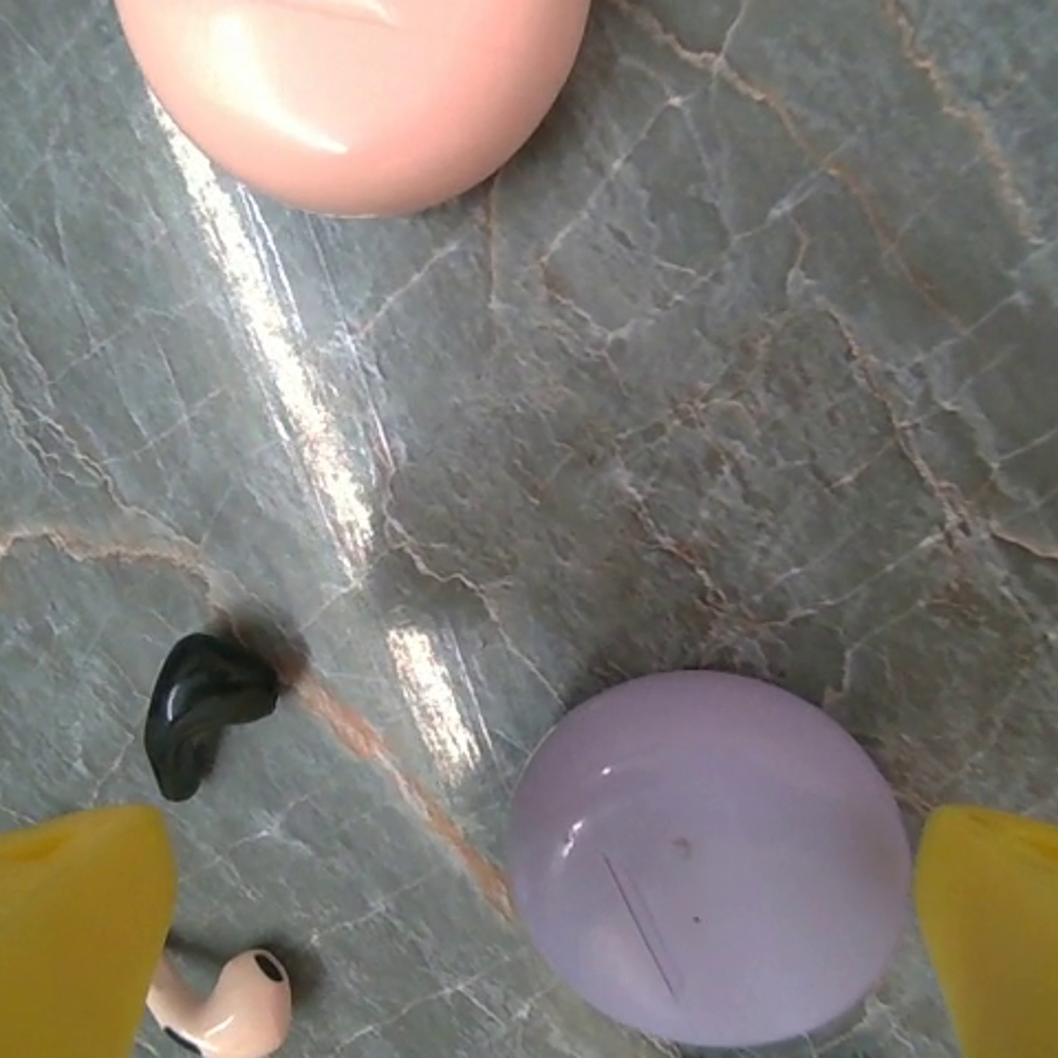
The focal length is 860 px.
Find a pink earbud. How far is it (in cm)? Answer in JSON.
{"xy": [223, 1003], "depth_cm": 13.8}
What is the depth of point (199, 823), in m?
0.140
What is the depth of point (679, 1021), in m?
0.107
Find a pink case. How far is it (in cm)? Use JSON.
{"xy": [355, 89], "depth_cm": 8.4}
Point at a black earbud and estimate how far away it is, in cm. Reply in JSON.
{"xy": [201, 706], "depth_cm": 12.0}
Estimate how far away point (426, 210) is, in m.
0.103
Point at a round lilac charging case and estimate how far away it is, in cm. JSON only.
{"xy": [708, 856], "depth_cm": 9.9}
